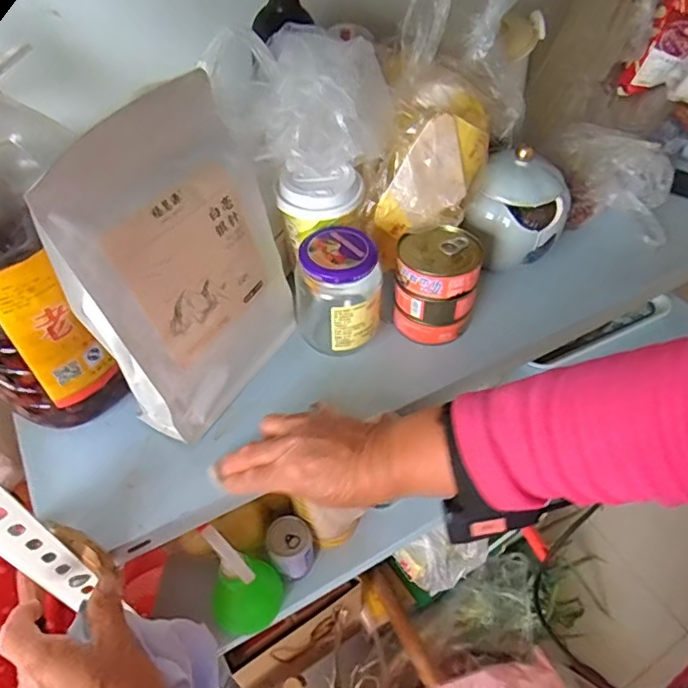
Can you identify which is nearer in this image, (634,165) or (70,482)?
(70,482)

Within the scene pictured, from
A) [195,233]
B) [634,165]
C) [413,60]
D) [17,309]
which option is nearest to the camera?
[17,309]

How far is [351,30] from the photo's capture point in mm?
615

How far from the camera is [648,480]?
0.33 m

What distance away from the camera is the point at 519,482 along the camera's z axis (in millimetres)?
364

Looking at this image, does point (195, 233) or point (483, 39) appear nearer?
point (195, 233)

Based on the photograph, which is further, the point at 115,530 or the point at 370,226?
the point at 370,226

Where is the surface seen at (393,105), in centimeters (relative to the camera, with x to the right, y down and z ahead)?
(4.6, -22.0, 49.8)

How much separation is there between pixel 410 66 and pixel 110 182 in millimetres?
292

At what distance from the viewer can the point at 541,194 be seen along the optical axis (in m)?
0.57

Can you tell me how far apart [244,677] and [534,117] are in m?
0.95

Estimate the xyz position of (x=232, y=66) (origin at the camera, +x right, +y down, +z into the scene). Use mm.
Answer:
(-104, -258, 503)

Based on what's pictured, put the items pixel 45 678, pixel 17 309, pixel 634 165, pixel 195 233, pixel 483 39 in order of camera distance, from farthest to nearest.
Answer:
pixel 634 165
pixel 483 39
pixel 195 233
pixel 17 309
pixel 45 678

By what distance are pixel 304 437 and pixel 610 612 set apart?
1159 mm

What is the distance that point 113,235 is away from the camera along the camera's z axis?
380mm

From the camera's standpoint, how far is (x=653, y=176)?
65.3 centimetres

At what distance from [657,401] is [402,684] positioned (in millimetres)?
924

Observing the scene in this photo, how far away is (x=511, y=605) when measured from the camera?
41.32 inches

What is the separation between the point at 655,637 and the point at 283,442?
124.4cm

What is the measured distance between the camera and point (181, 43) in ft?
1.83

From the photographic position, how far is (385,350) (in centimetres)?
57.3

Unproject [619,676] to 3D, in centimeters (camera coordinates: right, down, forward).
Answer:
(59.9, 72.3, 117.6)

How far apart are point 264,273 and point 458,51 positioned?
318 mm
